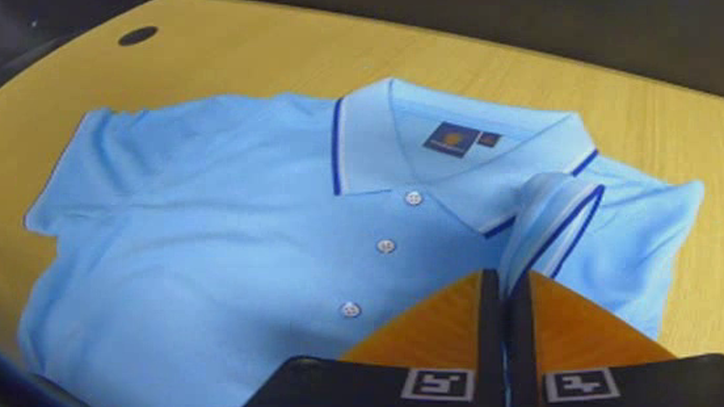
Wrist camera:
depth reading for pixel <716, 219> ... 192 millimeters
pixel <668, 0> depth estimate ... 194 millimeters
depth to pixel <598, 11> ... 245 millimeters
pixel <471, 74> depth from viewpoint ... 324 millimeters
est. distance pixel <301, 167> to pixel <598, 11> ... 276 millimeters
